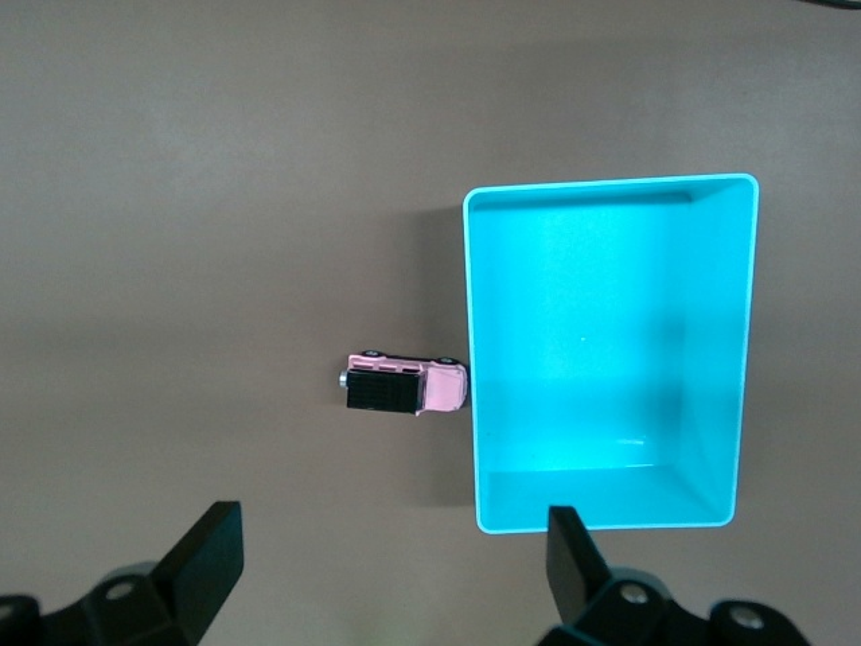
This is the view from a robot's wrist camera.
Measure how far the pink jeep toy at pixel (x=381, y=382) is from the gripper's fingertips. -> Something like 34.1 cm.
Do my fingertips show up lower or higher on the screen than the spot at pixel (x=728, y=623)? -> In the photo, the fingertips appear higher than the spot at pixel (x=728, y=623).
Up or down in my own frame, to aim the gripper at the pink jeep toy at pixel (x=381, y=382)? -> It's down in the gripper's frame.
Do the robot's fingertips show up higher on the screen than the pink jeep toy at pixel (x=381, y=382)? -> No.
